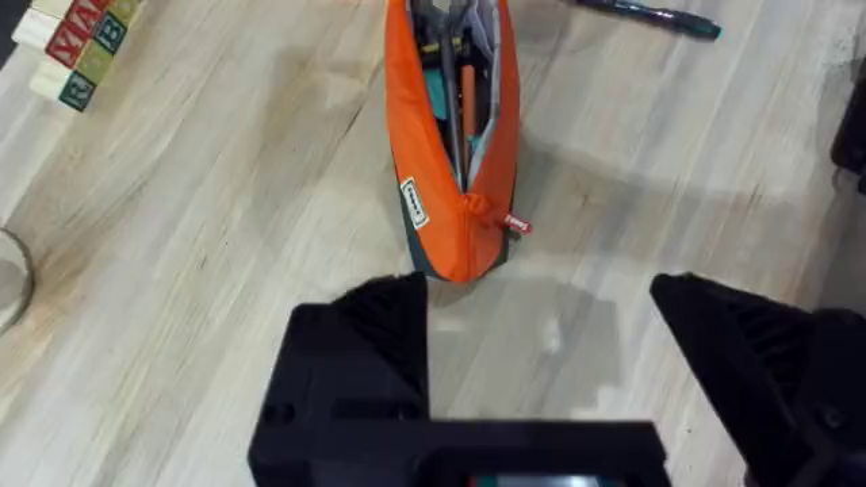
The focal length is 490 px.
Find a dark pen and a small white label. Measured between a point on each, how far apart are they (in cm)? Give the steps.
Dark pen: pixel (678, 20), depth ≈ 43.3 cm
Small white label: pixel (420, 217), depth ≈ 36.5 cm
Offset in the image plane ≈ 28.7 cm
Depth offset = 43.3 - 36.5 = 6.8 cm
Total distance = sqrt(offset in the image plane^2 + depth offset^2) = sqrt(28.7^2 + 6.8^2) = 29.5 cm
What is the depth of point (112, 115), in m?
0.44
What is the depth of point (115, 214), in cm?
42.4
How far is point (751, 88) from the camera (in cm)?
43.0
